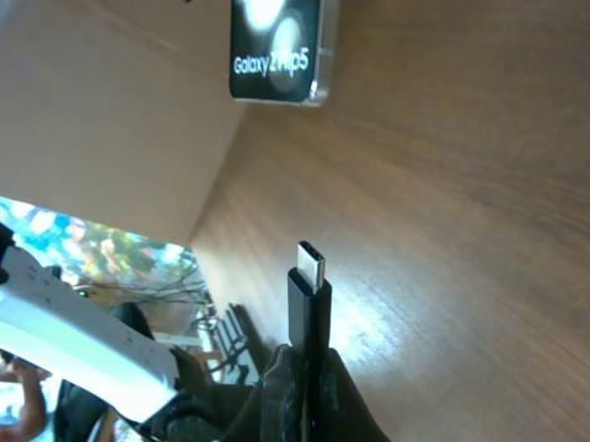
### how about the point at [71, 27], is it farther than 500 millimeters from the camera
Yes

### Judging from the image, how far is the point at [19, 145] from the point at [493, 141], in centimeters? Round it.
Straight line: 81 centimeters.

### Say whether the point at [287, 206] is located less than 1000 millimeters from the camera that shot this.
Yes

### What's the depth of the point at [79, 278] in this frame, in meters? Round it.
Looks like 2.43 meters.

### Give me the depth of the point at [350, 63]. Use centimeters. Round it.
I'd say 59 centimeters.

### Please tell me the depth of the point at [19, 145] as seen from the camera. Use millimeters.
Maybe 759 millimeters.

